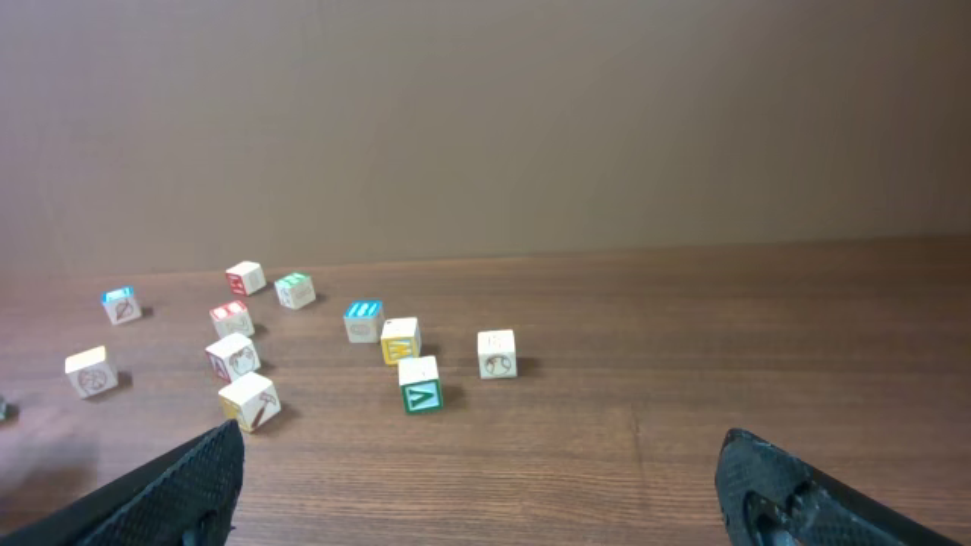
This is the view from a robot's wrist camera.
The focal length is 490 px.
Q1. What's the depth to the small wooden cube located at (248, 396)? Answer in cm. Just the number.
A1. 36.8

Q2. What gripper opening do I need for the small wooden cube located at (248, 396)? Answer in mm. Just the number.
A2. 41

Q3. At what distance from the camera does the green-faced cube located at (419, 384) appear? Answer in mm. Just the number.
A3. 369

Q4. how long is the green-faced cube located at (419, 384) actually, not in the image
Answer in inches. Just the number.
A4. 1.6

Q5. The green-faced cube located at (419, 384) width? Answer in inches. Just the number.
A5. 1.1

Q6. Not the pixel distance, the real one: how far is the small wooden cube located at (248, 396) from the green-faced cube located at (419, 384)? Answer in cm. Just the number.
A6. 12.9

